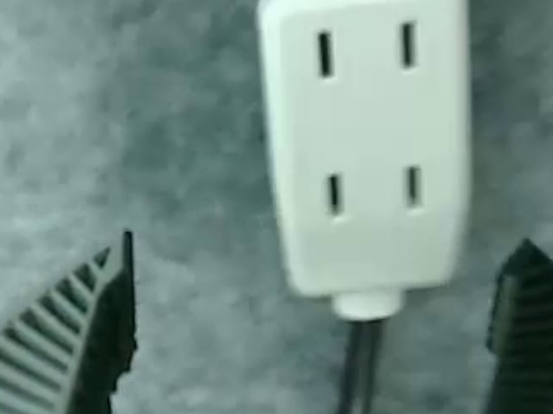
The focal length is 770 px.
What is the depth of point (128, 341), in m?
0.115
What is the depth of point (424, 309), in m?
0.141
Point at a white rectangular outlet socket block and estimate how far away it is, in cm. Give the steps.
Location: (364, 58)
Opposite edges: (269, 147), (468, 132)
Span in the image = sqrt((468 - 269)^2 + (147 - 132)^2) = 200 px
Real span: about 3.0 cm
Depth = focal length * real span / span in the image = 770 * 3.0 / 200 = 11.6 cm
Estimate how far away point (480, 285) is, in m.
0.140
